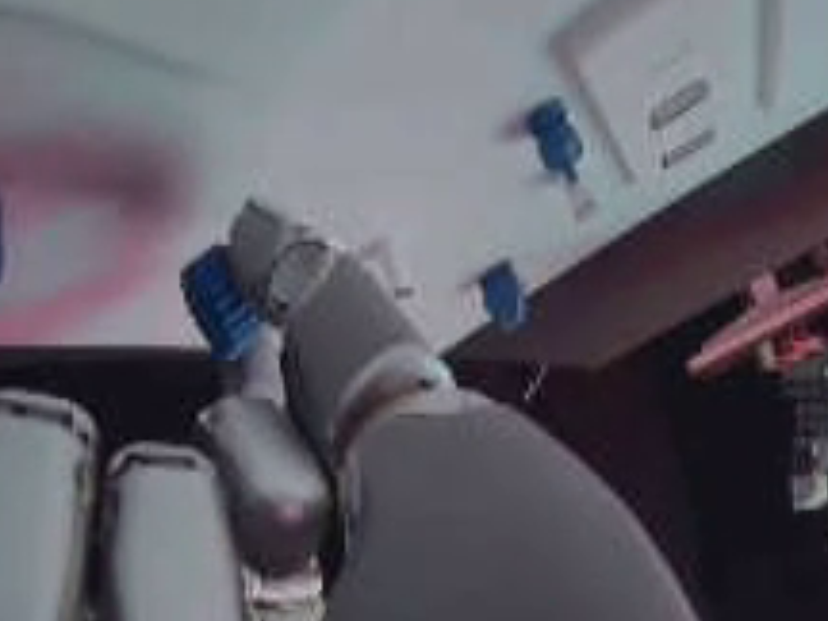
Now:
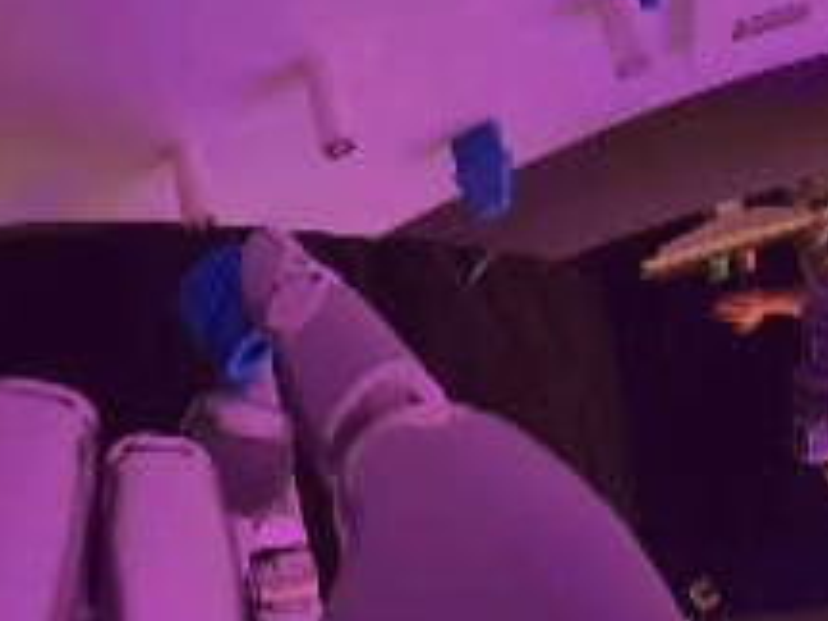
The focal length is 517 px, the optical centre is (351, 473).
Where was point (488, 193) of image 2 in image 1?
[508, 314]
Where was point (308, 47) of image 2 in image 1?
[379, 233]
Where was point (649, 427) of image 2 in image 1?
[718, 527]
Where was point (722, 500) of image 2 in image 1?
[798, 589]
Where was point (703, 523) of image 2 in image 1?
[781, 616]
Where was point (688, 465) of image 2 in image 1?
[760, 560]
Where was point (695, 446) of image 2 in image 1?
[766, 539]
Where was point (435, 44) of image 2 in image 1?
[456, 221]
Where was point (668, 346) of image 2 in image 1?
[730, 443]
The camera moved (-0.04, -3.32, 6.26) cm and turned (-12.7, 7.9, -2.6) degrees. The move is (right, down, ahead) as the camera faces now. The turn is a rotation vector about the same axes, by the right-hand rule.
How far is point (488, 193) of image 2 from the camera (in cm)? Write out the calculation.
Same point in image 1: (508, 314)
Lens distortion: too large to triangulate
Depth by eye: about 16.2 cm
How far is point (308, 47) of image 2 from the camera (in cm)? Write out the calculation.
Same point in image 1: (379, 233)
Lens distortion: too large to triangulate
Depth by eye: about 9.7 cm
